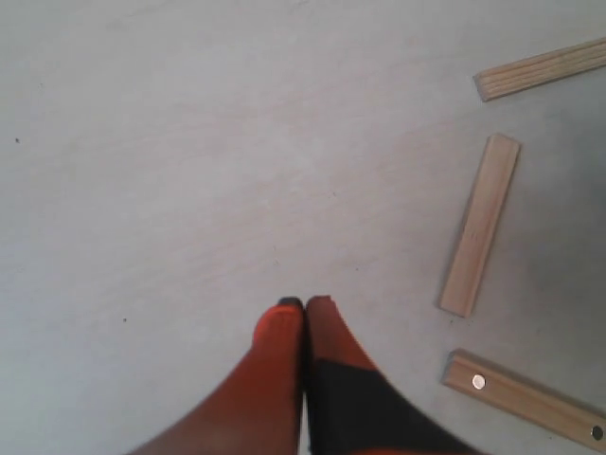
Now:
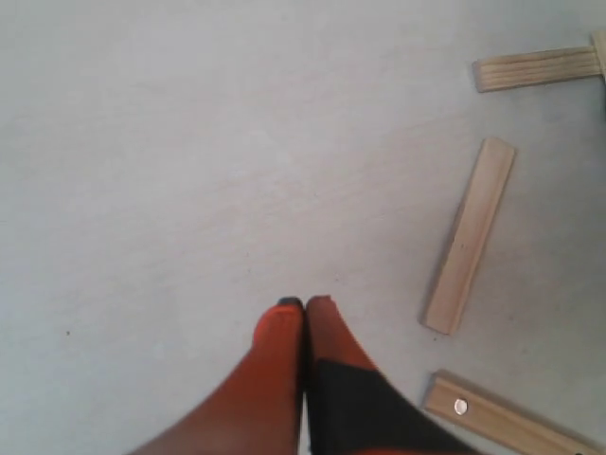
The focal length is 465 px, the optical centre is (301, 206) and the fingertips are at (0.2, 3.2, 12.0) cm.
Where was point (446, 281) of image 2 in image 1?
[459, 267]
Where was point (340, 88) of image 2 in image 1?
[352, 99]
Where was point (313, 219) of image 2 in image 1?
[333, 215]
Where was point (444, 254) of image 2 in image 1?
[456, 243]
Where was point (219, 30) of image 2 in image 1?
[244, 54]
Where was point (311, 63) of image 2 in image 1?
[325, 77]
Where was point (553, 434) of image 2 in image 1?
[571, 408]
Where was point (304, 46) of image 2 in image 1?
[318, 63]
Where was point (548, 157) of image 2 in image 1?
[551, 150]
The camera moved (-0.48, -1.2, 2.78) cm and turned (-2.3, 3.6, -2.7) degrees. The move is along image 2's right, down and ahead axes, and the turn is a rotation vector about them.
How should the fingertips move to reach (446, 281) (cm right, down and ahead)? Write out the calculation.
Same point in image 1: (459, 267)
Lens distortion: small
Without the rotation = (459, 267) rotated by (2.3, -3.6, 2.7) degrees = (424, 254)
Shift in y = 254 − 281 = -27 px
Pixels from centre = 254 − 206 = 48 px
Depth = (focal length × move down − pixels from centre × move ahead) ÷ shift = (465 × (-1.2) − 48 × 2.78) ÷ (-27) = (-558 − 133.44) ÷ (-27) = -691.44 ÷ (-27) = 25.6 cm
Right of the camera = (x − centre x) × depth ÷ focal length = (446 − 301) × 25.6 ÷ 465 = 8.0 cm
Down from the camera = (y − centre y) × depth ÷ focal length = (281 − 206) × 25.6 ÷ 465 = 4.1 cm
Offset = (right, down, depth) − fingertips = (8.0, 4.1, 25.6) − (0.2, 3.2, 12.0) = (7.8, 0.9, 13.6) cm
If I closed now, would that point be between the fingertips? no
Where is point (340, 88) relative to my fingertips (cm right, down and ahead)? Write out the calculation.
Same point in image 1: (352, 99)
Lens distortion: small
Without the rotation = (352, 99) rotated by (2.3, -3.6, 2.7) degrees = (328, 82)
Shift in x = 328 − 340 = -12 px
Pixels from centre = 328 − 301 = 27 px
Depth = (focal length × move right − pixels from centre × move ahead) ÷ shift = (465 × (-0.48) − 27 × 2.78) ÷ (-12) = (-223.2 − 75.06) ÷ (-12) = -298.26 ÷ (-12) = 24.9 cm
Right of the camera = (x − centre x) × depth ÷ focal length = (340 − 301) × 24.9 ÷ 465 = 2.1 cm
Down from the camera = (y − centre y) × depth ÷ focal length = (88 − 206) × 24.9 ÷ 465 = -6.3 cm
Offset = (right, down, depth) − fingertips = (2.1, -6.3, 24.9) − (0.2, 3.2, 12.0) = (1.9, -9.5, 12.9) cm
If I closed now, would that point be between the fingertips? no
